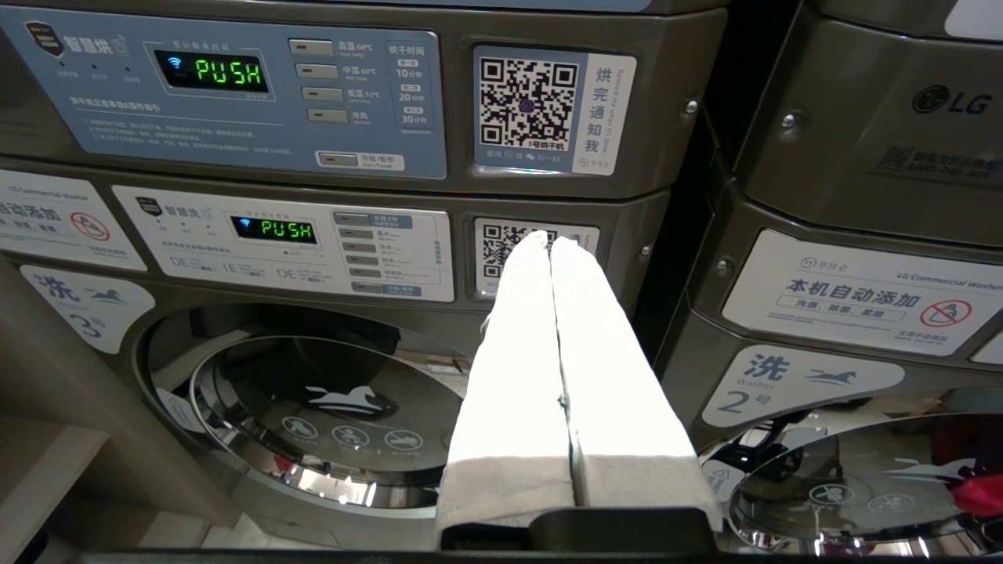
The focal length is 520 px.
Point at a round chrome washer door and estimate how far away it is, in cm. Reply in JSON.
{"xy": [329, 406], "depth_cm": 70.1}
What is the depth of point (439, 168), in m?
0.38
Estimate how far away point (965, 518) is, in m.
0.72
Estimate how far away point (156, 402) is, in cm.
74.9
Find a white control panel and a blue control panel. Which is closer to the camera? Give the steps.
White control panel: at (291, 242), depth ~ 44.7 cm
Blue control panel: at (227, 95), depth ~ 34.8 cm
Depths: 34.8 < 44.7
Answer: blue control panel
